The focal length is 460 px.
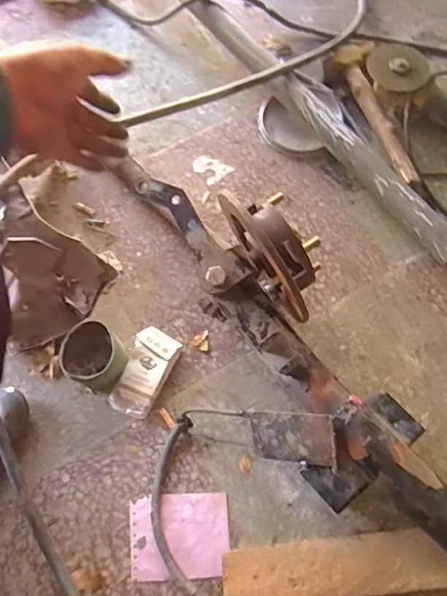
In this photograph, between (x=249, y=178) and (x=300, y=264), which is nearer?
(x=300, y=264)

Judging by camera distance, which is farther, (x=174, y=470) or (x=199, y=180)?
(x=199, y=180)

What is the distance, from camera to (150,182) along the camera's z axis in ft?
2.009

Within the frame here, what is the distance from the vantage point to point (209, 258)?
59.0 cm

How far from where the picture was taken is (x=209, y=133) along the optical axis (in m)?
0.848

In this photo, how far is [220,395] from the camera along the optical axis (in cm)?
66.7

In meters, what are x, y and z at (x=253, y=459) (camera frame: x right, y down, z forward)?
(0.040, 0.220, 0.624)

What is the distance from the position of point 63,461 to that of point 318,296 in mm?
443

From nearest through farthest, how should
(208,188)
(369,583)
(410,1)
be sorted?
(369,583), (208,188), (410,1)

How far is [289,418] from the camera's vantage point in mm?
554

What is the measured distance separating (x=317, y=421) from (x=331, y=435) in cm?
2.3

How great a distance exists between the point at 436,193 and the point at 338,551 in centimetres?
58.4

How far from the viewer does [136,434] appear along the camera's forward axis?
0.648 metres

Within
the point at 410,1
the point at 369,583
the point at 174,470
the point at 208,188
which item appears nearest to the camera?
the point at 369,583

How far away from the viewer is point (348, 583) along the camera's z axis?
0.528 m

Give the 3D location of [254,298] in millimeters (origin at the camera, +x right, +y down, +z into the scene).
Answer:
(40, 0, 596)

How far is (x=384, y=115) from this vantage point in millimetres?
808

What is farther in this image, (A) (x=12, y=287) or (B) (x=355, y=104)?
(B) (x=355, y=104)

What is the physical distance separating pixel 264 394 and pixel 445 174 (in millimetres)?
503

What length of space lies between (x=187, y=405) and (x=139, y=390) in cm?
7.2

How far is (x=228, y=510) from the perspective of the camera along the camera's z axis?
2.003 feet

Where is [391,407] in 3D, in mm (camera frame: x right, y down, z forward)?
(202, 132, 552)

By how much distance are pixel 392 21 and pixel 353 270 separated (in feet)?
1.927
